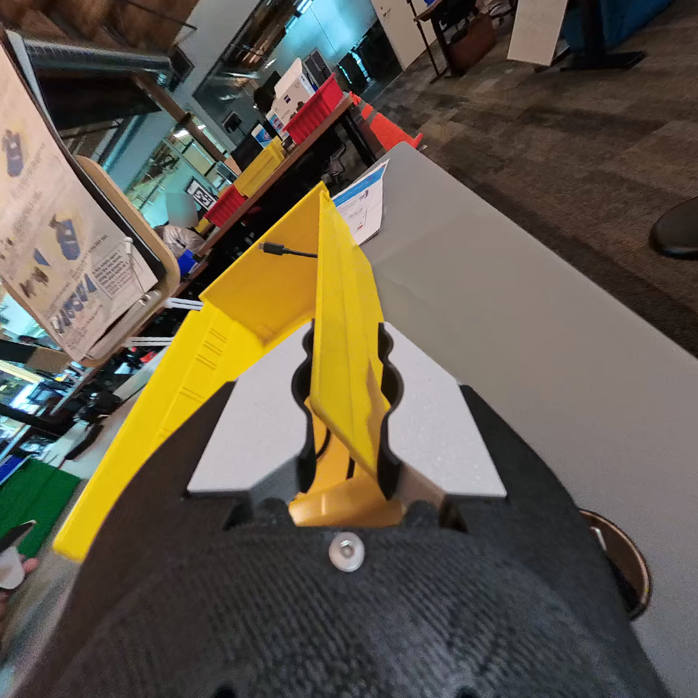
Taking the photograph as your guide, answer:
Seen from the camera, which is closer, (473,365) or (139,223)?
(473,365)

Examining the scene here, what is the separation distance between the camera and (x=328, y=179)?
367.3 cm

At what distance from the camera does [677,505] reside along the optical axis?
0.334 feet

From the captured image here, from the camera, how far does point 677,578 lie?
0.094 meters

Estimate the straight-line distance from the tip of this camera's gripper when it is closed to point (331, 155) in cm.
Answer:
178.9

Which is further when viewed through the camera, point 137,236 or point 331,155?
point 331,155

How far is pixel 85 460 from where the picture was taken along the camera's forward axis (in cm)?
71.5

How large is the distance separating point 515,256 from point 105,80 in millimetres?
6746

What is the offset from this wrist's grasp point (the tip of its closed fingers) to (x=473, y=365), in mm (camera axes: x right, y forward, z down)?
(79, 33, 25)

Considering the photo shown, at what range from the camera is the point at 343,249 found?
9.70 inches

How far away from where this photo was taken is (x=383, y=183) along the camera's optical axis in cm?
50.5

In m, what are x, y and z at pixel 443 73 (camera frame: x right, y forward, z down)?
(1.220, 3.786, -3.556)

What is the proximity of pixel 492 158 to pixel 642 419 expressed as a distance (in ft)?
7.115

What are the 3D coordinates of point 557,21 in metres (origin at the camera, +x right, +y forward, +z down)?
(1.144, 1.609, -1.801)

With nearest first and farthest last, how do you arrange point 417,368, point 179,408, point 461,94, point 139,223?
1. point 417,368
2. point 179,408
3. point 139,223
4. point 461,94

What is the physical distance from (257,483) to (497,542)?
49mm

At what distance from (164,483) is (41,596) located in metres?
0.607

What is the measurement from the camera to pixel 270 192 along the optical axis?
1742 mm

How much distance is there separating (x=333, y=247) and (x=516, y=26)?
8.727ft

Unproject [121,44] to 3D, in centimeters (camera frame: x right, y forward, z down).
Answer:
(-352.6, 454.1, -472.1)

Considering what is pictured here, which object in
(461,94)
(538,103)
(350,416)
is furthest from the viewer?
(461,94)

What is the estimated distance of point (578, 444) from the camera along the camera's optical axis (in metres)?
0.129

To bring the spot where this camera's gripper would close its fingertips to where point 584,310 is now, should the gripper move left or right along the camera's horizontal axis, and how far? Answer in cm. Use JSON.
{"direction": "right", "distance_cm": 13.0}

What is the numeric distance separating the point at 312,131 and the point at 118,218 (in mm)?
1415

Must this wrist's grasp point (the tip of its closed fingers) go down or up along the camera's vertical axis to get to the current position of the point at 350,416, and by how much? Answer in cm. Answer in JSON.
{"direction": "down", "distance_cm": 4.2}

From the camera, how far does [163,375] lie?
0.896 feet

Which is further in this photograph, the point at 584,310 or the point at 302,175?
the point at 302,175
